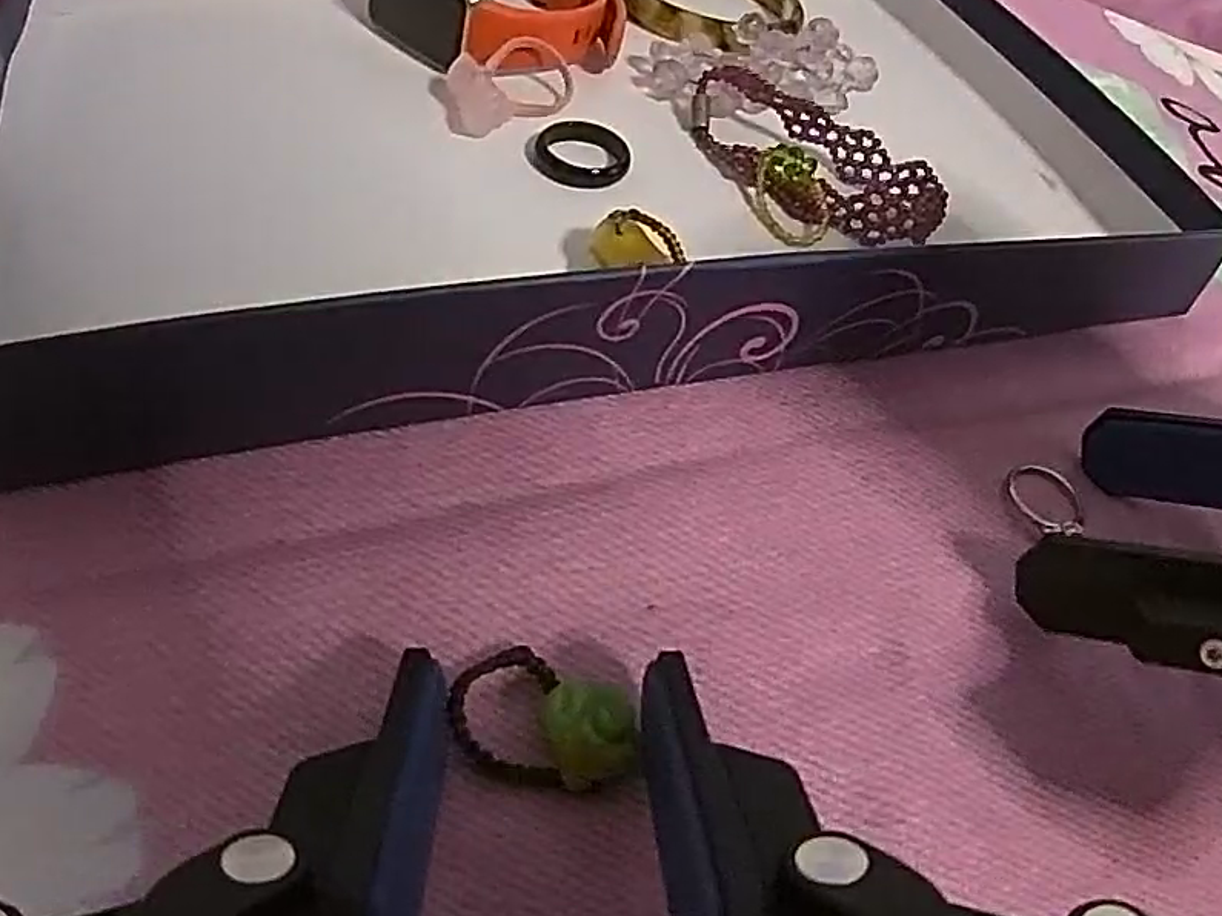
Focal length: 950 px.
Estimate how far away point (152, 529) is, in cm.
13.9
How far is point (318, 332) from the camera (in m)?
0.134
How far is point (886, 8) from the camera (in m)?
0.310
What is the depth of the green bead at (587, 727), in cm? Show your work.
Actual size: about 1.4 cm
Edge pixels: (586, 683), (590, 785)
Size in the image = sqrt((590 - 586)^2 + (785 - 683)^2) = 102 px
Depth = focal length * actual size / size in the image = 950 * 1.4 / 102 = 13.0 cm
